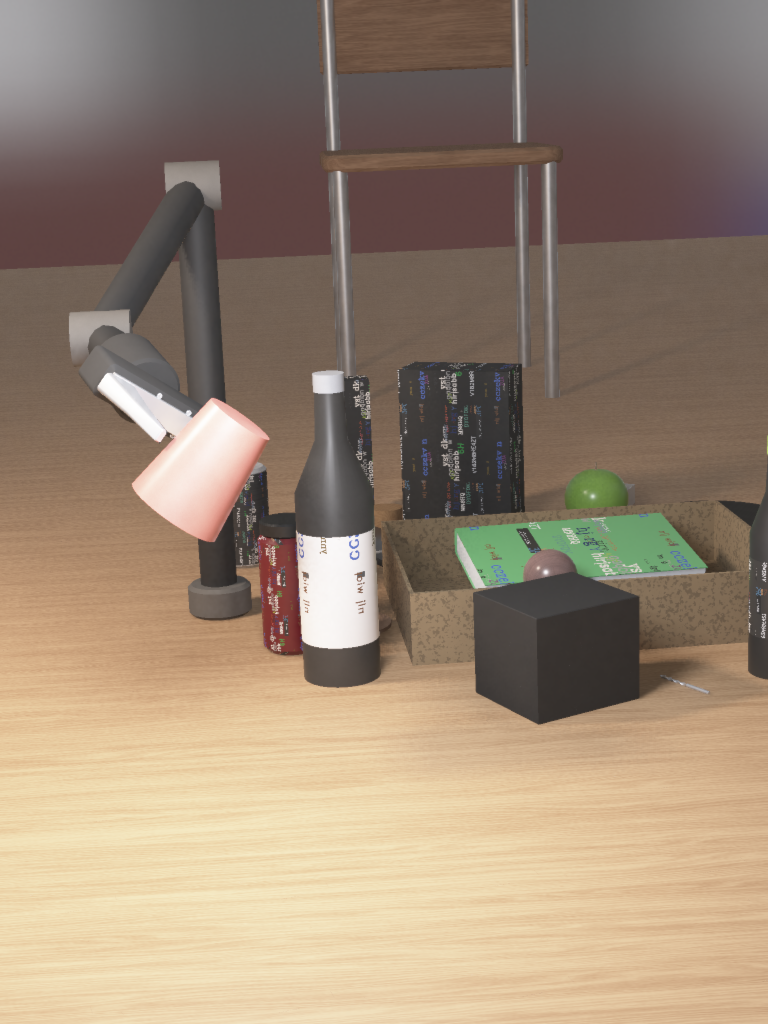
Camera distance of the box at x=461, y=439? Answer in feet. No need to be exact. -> 7
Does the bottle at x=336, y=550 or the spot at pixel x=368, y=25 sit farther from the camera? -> spot at pixel x=368, y=25
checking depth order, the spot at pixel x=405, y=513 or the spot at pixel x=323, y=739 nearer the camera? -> spot at pixel x=323, y=739
